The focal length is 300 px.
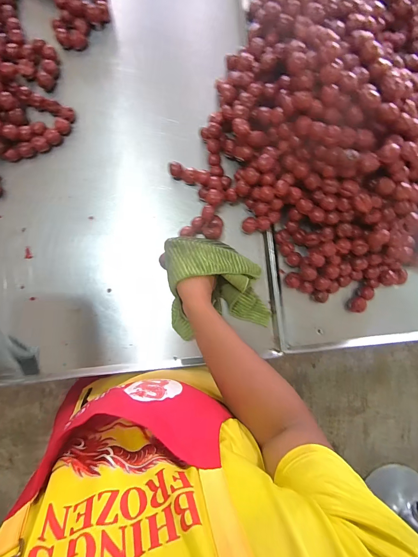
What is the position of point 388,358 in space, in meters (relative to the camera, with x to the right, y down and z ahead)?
(0.943, 0.420, 1.585)

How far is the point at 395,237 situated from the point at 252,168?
1.095 feet

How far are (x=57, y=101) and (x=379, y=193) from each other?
75.2 cm

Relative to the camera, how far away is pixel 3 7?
0.697 meters

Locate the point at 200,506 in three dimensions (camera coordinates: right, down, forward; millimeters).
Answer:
(-7, 194, 256)

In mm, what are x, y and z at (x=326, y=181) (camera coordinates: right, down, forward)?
(243, -200, 624)

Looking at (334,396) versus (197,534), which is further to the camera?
(334,396)

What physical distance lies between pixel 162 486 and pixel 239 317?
0.443 m

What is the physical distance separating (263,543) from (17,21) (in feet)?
3.514

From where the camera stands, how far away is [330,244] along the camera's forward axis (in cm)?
65.2

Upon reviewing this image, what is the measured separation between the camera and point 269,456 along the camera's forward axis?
442 mm

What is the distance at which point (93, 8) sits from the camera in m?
0.713

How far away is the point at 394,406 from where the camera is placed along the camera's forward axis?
1.465 meters

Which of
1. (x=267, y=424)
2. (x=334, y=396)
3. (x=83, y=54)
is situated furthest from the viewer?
(x=334, y=396)

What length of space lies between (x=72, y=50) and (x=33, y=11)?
13.7cm

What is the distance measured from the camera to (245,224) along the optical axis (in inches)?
26.64

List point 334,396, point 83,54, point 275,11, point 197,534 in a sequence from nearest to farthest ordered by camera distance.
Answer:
point 197,534 < point 275,11 < point 83,54 < point 334,396

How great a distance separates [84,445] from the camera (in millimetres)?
350

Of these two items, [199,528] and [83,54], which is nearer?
[199,528]

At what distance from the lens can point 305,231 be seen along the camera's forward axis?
705 millimetres

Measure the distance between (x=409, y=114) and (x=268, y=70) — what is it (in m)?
0.305

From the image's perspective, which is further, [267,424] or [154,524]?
[267,424]

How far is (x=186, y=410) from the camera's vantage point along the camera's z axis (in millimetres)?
423
